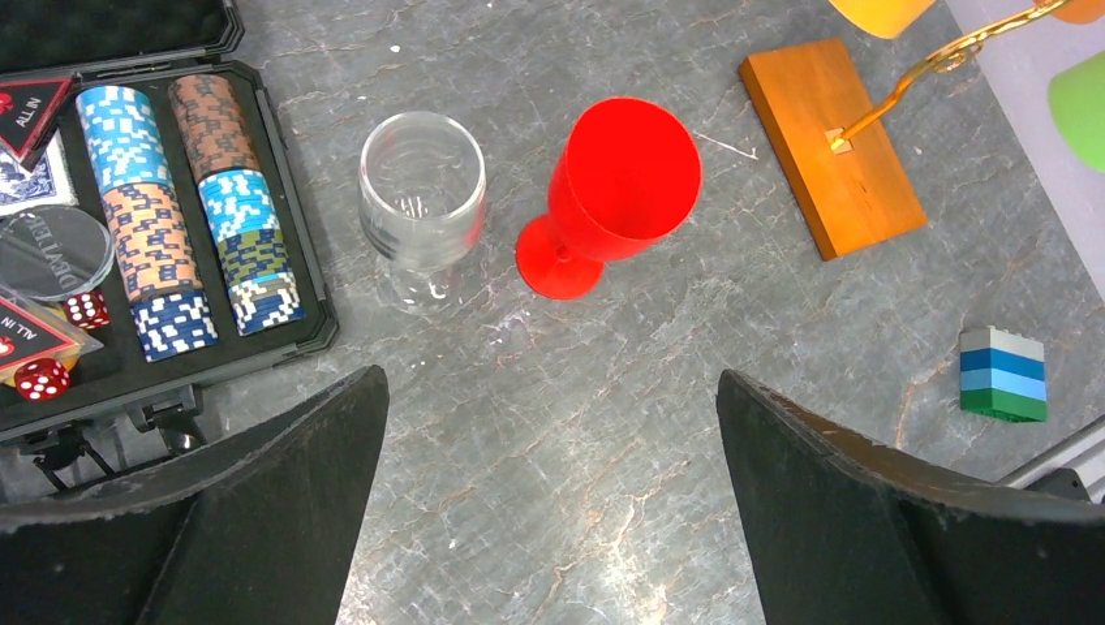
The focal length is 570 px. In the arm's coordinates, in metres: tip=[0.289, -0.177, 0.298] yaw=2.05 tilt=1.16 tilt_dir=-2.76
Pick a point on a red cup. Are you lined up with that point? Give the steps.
Red cup: pixel (627, 175)
Spot straight below the gripper: (470, 437)
Gap right in the image ≈ 0.085 m
Gap up in the image ≈ 0.162 m
Image right, in the arm's axes = (cos(yaw), sin(yaw)) = (cos(2.05), sin(2.05)) = (-0.461, 0.887)
Image up, in the arm's axes = (-sin(yaw), cos(yaw)) = (-0.887, -0.461)
Move = gap right * image right + gap up * image up = 0.085 * (-0.461, 0.887) + 0.162 * (-0.887, -0.461) = (-0.183, 0.001) m
New position = tip + move = (0.289, -0.177) + (-0.183, 0.001) = (0.106, -0.176) m
Length of the move = sqrt((-0.183)^2 + 0.001^2) = 0.183 m
Lined up (within 0.02 m)? 0.183 >= 0.02, so no
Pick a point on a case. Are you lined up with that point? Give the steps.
Case: pixel (116, 42)
Spot straight below the gripper: (470, 437)
Gap right in the image ≈ -0.242 m
Gap up in the image ≈ 0.245 m
Image right, in the arm's axes = (cos(yaw), sin(yaw)) = (cos(2.05), sin(2.05)) = (-0.461, 0.887)
Image up, in the arm's axes = (-sin(yaw), cos(yaw)) = (-0.887, -0.461)
Move = gap right * image right + gap up * image up = -0.242 * (-0.461, 0.887) + 0.245 * (-0.887, -0.461) = (-0.106, -0.328) m
New position = tip + move = (0.289, -0.177) + (-0.106, -0.328) = (0.183, -0.505) m
Length of the move = sqrt((-0.106)^2 + (-0.328)^2) = 0.345 m
Lined up (within 0.02 m)? 0.345 >= 0.02, so no
